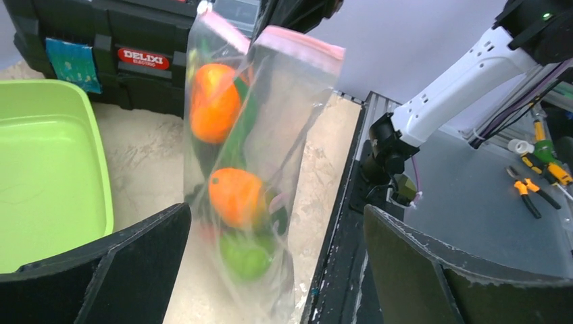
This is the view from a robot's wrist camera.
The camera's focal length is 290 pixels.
The spot at pixel 38,211: how much farther than the spot at pixel 416,260?
0.344 meters.
I'm wondering how far the spot at pixel 311,246 is from the spot at pixel 114,235.
0.434 meters.
dist the spot at pixel 38,211 to the spot at pixel 497,79?
0.680 meters.
distance the spot at pixel 425,167 and the spot at pixel 416,260
0.657 meters.
Tell me how far into the scene the spot at pixel 497,79 sits, measured from the camera.
0.387 meters.
Work out whether the spot at pixel 96,138 or the spot at pixel 114,235 is the more distant one.
The spot at pixel 96,138.
